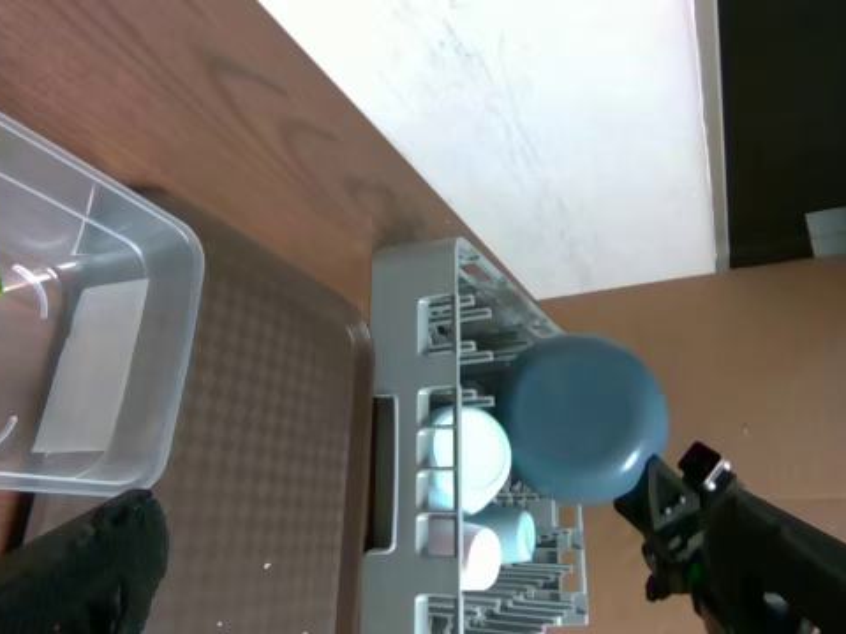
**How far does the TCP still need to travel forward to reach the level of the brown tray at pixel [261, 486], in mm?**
267 mm

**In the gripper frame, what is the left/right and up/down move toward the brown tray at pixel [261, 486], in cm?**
left 13.2 cm, down 23.8 cm

